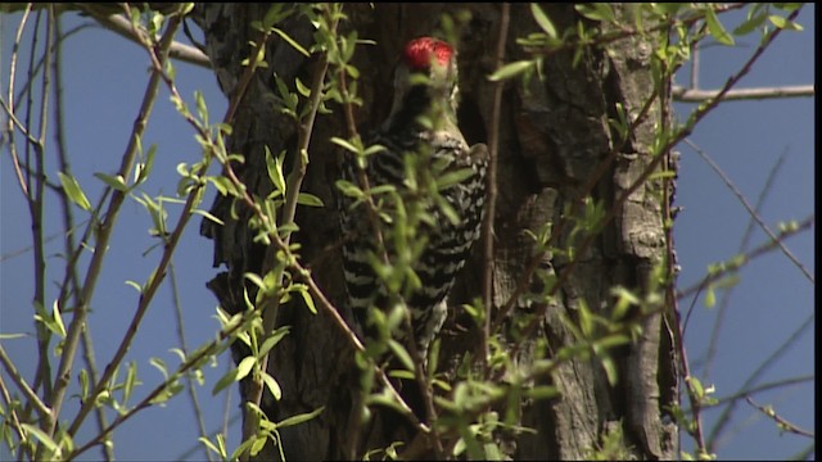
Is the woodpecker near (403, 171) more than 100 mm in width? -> no
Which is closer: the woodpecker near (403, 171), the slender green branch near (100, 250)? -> the slender green branch
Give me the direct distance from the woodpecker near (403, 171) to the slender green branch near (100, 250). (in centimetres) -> 17.2 cm
